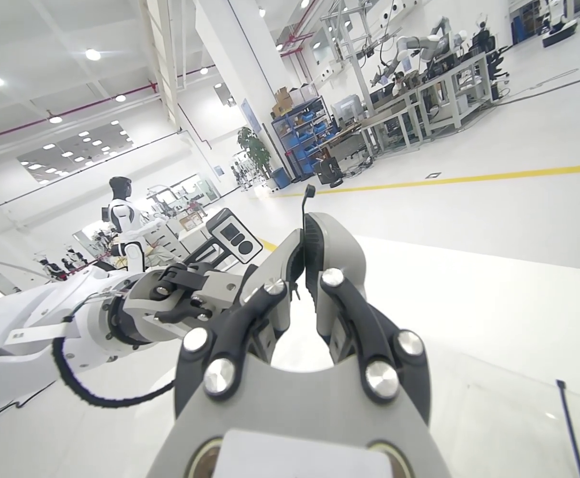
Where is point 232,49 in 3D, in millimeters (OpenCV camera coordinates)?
(-1154, -3858, 4170)

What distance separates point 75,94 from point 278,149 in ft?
15.393

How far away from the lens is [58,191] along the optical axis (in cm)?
539.6

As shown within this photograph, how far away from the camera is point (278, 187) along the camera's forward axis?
5546mm

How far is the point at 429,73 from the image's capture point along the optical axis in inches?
112.31

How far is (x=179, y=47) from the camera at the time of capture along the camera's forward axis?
4787 mm

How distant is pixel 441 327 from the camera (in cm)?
27.9

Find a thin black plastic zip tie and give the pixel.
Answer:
[310, 191]

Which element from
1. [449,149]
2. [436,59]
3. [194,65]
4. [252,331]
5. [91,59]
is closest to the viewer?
[252,331]

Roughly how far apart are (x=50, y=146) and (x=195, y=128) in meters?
3.232

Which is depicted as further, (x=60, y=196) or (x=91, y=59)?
(x=60, y=196)

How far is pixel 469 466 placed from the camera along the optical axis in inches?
7.00

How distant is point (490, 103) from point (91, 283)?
4.695 meters

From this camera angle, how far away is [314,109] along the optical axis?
451.0cm

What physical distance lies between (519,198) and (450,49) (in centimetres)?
287.2

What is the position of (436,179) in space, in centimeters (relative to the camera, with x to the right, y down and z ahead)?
(150.6, -61.2, 205.4)

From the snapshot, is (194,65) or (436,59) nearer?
(436,59)

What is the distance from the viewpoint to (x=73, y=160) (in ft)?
18.235
